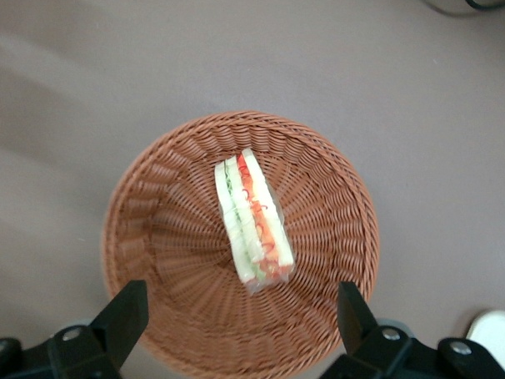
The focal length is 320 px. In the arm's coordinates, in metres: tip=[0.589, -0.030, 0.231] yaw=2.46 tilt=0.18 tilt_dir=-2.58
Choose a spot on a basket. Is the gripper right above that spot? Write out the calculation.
Basket: pixel (210, 329)
Spot straight below the gripper: (246, 245)
Offset right in the image ≈ -0.044 m
Offset up in the image ≈ -0.117 m
Image right, in the arm's axes = (cos(yaw), sin(yaw)) = (cos(2.46), sin(2.46)) = (-0.777, 0.630)
Image up, in the arm's axes = (-sin(yaw), cos(yaw)) = (-0.630, -0.777)
Move = offset right × image right + offset up × image up = -0.044 × (-0.777, 0.630) + (-0.117) × (-0.630, -0.777) = (0.108, 0.063) m
Target = tip + move = (0.589, -0.030) + (0.108, 0.063) = (0.697, 0.033) m
Distance to move = √(0.108² + 0.063²) = 0.125 m
Lined up (within 0.02 m)? 0.125 ≥ 0.02, so no
